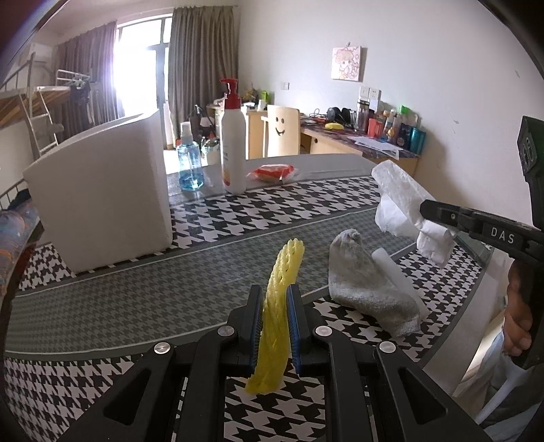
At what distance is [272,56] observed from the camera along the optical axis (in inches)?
70.67

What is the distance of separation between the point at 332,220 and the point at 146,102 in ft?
12.457

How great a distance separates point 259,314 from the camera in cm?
9.3

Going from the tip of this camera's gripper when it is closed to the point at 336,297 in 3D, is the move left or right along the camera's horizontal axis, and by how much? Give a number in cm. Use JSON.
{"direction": "right", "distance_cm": 6.1}

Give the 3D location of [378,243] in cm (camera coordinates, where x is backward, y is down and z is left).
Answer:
(-26.9, 1.0, -14.8)

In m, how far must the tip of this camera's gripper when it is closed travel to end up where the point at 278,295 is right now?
0.018

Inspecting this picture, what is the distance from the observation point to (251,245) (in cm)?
25.4

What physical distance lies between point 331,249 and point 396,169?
123 millimetres

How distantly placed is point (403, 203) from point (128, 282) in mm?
301

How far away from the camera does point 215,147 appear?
2.248 m

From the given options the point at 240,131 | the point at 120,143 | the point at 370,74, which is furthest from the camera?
the point at 370,74

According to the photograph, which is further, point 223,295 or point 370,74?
point 370,74

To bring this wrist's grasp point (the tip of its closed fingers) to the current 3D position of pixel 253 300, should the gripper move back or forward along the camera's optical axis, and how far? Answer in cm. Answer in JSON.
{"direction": "back", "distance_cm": 3.1}

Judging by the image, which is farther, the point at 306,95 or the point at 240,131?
the point at 306,95

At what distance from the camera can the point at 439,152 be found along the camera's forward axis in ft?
2.641

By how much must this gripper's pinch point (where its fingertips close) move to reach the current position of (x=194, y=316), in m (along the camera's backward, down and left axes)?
(-0.043, 0.038, 0.072)

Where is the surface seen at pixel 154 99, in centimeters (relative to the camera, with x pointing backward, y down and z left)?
(-251.9, -229.2, 198.4)

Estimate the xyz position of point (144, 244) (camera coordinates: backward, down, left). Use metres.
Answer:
(-0.218, 0.010, 0.155)

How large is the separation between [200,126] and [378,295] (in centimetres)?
319.4

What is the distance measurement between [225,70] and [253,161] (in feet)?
11.345

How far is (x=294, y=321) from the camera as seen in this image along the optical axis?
85mm

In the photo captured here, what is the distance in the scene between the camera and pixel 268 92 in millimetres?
2138

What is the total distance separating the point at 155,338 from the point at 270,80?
2.726m

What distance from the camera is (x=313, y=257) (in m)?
0.243

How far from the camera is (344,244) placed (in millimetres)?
246

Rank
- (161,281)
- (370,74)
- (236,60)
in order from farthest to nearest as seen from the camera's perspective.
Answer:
(236,60) > (370,74) > (161,281)
